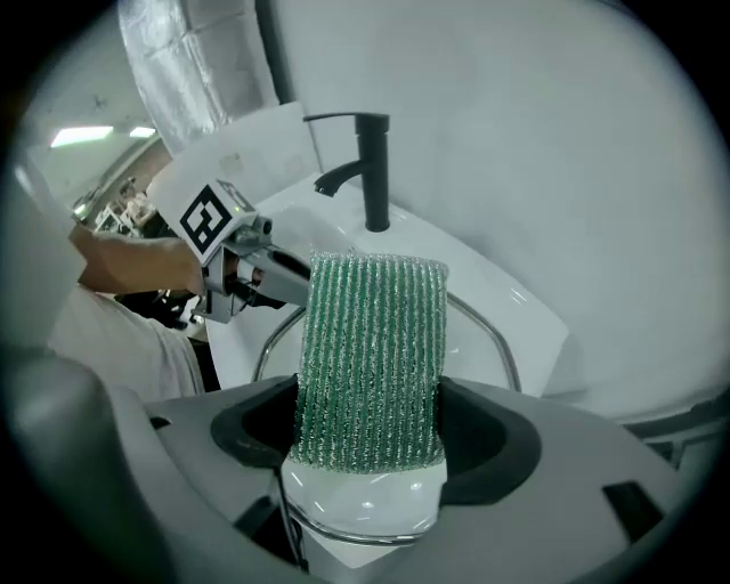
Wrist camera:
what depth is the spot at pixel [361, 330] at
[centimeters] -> 8.2
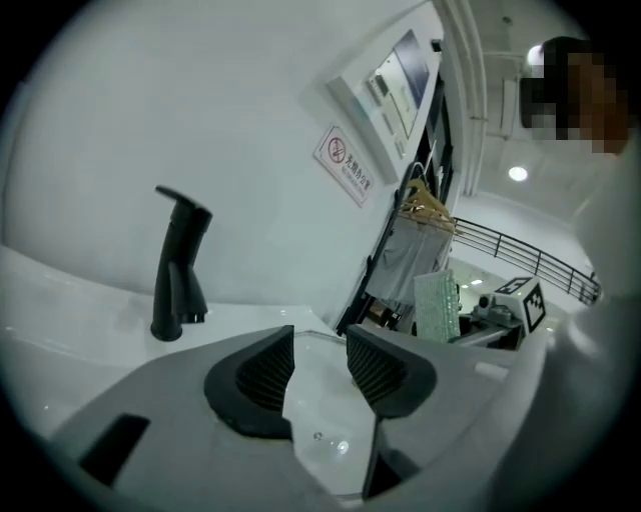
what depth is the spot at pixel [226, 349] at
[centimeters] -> 6.7
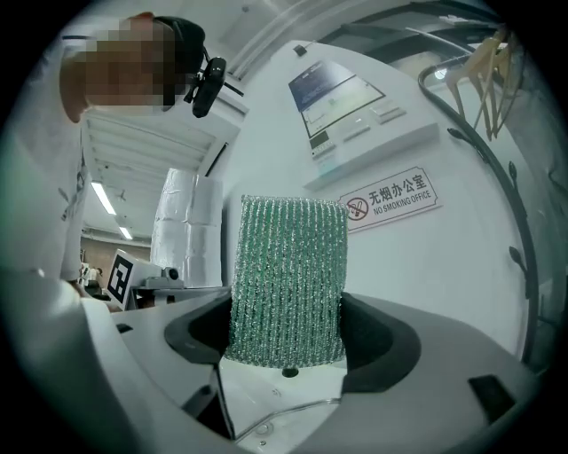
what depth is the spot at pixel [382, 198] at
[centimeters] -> 29.5
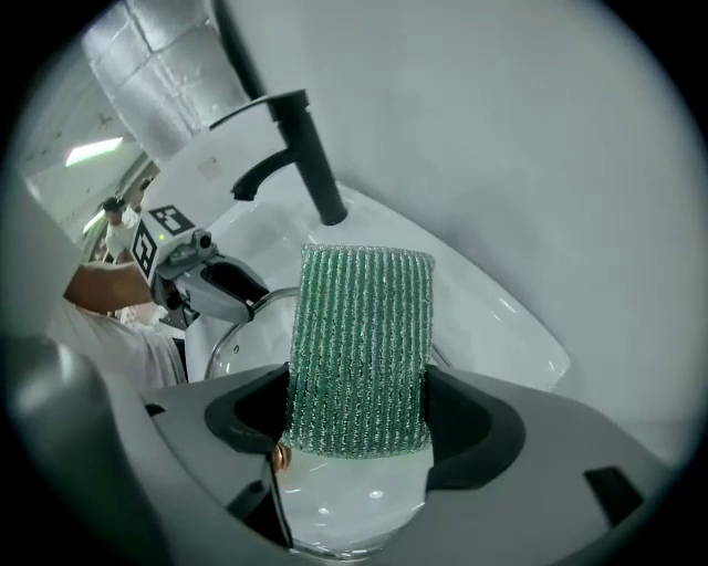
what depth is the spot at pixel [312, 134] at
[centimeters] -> 15.2
